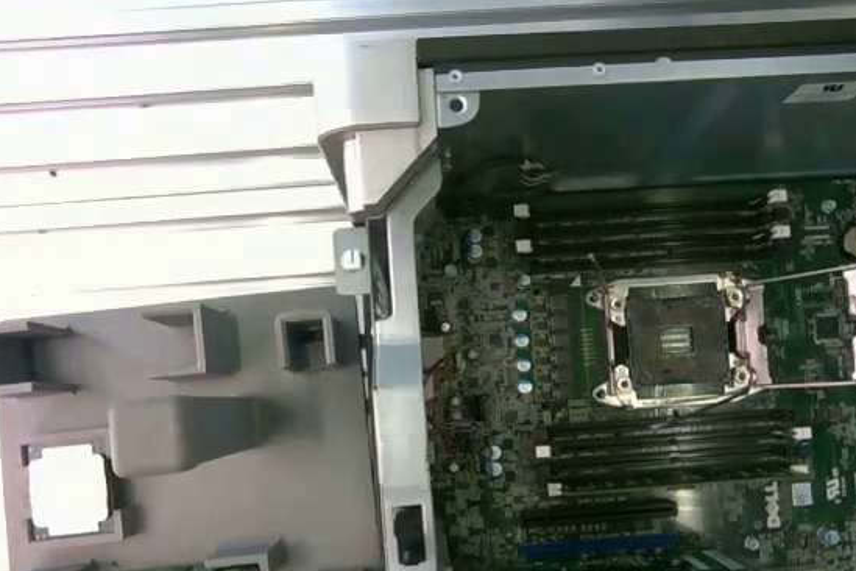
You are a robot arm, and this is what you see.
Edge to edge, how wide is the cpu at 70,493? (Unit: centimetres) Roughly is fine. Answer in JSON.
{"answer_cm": 5}
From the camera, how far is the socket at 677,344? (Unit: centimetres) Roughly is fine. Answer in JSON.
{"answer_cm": 36}
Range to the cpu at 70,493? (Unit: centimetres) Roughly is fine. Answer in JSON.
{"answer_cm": 35}
